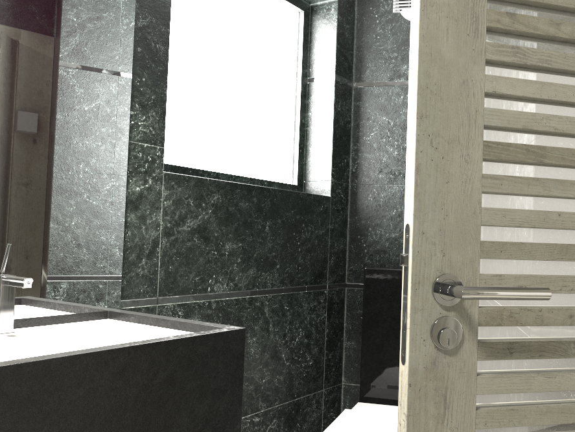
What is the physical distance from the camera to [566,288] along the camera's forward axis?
3.53ft

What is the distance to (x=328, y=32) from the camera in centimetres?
309

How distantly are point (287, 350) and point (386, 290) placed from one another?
56cm

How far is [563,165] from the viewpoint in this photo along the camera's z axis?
1.10 meters

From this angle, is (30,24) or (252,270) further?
(252,270)

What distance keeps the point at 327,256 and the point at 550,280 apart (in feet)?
6.40

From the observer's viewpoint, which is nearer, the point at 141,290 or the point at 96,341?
the point at 96,341

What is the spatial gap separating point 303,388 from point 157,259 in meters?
1.11

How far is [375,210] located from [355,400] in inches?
41.2

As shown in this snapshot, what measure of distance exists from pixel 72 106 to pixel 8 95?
0.19 metres

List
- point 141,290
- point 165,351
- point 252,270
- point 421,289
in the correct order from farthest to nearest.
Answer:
1. point 252,270
2. point 141,290
3. point 165,351
4. point 421,289

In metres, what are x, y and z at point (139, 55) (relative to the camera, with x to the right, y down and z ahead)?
(-0.52, -0.57, 2.13)

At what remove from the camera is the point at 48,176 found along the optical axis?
6.03 ft

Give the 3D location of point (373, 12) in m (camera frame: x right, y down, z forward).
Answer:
(0.48, -1.14, 3.15)

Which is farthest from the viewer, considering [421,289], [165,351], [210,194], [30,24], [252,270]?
[252,270]

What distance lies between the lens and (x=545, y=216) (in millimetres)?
1076

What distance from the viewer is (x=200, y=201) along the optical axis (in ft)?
7.68

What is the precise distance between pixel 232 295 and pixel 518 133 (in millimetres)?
1624

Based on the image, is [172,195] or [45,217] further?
[172,195]

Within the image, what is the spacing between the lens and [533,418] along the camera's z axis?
3.47 ft

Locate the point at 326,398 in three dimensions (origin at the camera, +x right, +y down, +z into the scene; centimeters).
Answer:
(21, 97, 299)

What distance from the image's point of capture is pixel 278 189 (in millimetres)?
2696

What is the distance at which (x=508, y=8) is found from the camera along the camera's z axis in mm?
1105
